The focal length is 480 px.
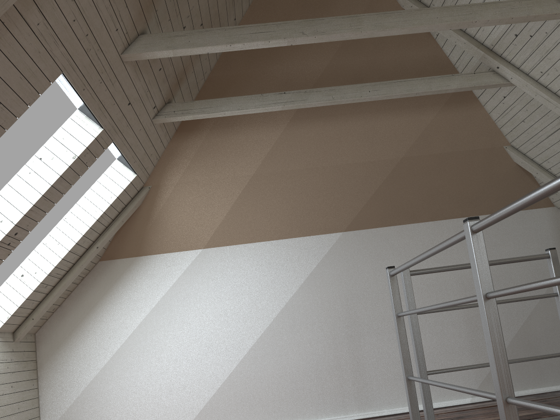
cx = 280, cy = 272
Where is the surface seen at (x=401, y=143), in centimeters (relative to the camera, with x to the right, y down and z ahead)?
(80, -86, 319)

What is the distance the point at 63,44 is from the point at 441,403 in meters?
2.98

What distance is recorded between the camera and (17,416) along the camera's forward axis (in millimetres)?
2895

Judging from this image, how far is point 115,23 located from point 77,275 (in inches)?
66.8

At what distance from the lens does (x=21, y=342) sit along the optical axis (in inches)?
121

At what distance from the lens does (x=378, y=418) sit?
10.5 feet

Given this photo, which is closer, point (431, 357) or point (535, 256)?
point (535, 256)

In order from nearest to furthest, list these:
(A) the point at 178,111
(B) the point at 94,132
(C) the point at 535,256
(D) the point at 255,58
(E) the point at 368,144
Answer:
(C) the point at 535,256 → (B) the point at 94,132 → (A) the point at 178,111 → (D) the point at 255,58 → (E) the point at 368,144

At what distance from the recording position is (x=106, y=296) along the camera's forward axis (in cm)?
332

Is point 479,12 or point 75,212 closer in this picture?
point 479,12

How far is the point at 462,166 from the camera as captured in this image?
10.9ft

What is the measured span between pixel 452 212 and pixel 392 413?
4.87 feet

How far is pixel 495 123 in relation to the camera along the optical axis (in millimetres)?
3202

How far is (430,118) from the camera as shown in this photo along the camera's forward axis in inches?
124

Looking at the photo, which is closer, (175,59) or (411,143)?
(175,59)

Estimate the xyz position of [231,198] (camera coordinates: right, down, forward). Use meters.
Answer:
(-0.33, -0.50, 3.24)

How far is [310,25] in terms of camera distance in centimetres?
212

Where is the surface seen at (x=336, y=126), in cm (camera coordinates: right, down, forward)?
(36, -94, 310)

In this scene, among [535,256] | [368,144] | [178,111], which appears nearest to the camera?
[535,256]

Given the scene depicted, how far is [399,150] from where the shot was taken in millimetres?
3215

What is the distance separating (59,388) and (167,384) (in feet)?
2.36

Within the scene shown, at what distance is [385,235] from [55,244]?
7.16 ft

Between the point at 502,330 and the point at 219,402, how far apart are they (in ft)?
6.69
